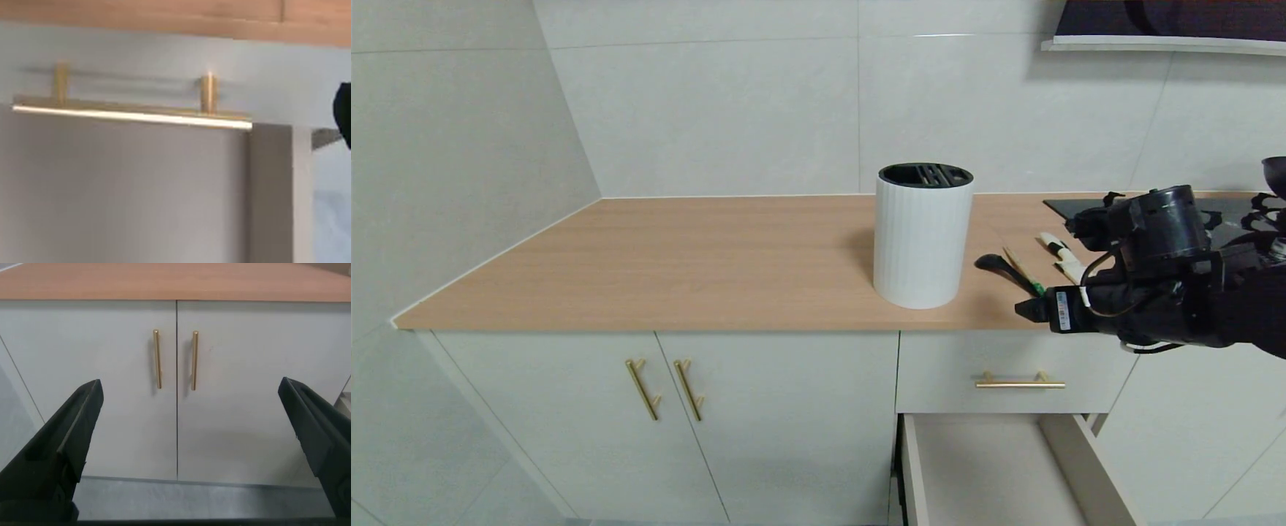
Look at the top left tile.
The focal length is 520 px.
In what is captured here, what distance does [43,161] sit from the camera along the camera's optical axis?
0.595 meters

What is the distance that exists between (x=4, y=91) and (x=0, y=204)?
0.678ft

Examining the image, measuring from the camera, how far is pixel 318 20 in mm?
241

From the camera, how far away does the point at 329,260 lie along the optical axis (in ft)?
3.394

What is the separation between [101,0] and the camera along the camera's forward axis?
0.734ft

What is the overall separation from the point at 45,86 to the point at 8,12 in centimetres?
18.6

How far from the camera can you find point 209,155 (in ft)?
2.074

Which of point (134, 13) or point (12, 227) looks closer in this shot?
point (134, 13)

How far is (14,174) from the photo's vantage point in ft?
1.918

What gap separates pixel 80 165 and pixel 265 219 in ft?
0.701

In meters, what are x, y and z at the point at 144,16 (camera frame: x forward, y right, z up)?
(0.228, -0.014, 0.051)

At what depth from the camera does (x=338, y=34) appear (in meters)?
0.245

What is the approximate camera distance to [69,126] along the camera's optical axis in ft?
1.983

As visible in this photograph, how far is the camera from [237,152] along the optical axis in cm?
63.8

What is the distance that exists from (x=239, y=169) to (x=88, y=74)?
0.324 m

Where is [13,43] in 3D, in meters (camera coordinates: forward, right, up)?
(0.310, -0.100, 0.054)

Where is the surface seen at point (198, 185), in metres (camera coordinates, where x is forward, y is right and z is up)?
(0.622, 0.025, -0.063)

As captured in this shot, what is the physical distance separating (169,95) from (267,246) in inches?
9.94

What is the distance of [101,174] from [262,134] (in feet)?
0.615
